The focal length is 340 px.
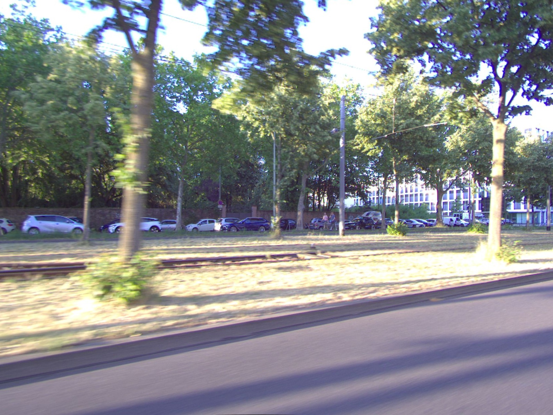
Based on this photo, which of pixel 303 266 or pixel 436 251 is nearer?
pixel 303 266

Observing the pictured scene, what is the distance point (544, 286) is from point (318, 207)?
4919cm

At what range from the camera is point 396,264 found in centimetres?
915

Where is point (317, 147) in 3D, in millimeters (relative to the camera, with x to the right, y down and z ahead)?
(2350, -3372, 20045)

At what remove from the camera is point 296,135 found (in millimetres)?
18198

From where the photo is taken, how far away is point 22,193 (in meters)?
40.9

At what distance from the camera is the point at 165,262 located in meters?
9.43

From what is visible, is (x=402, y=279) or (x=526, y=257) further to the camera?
(x=526, y=257)

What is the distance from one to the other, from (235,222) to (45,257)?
2235 centimetres

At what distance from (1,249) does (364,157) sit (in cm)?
3875

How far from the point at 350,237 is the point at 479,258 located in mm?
9423

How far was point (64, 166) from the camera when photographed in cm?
3292

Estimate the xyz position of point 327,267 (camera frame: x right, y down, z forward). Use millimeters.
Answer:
(1234, 1409, 8440)

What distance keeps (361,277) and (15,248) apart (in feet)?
38.6

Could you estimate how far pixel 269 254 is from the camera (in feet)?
37.5

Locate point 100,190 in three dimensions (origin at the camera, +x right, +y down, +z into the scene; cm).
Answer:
(-2079, -189, 3912)

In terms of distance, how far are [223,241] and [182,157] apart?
53.1ft

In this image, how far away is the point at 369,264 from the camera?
915 centimetres

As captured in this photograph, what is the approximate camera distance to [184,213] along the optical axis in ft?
134

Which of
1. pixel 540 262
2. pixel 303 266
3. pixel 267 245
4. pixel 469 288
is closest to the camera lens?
pixel 469 288

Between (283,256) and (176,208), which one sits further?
(176,208)

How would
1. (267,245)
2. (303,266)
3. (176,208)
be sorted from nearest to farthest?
(303,266)
(267,245)
(176,208)

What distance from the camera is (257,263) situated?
355 inches
